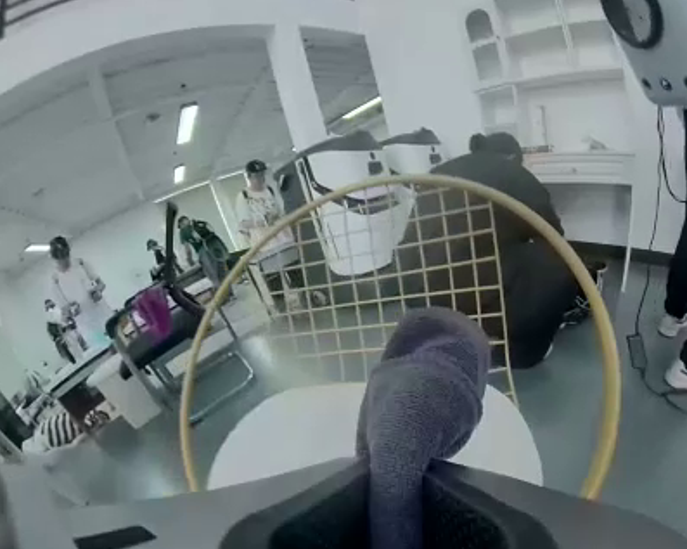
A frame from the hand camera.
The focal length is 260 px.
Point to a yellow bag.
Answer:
Not visible
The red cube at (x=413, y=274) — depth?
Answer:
Not in frame
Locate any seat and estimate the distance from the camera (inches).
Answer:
(x=293, y=435), 13.2 inches
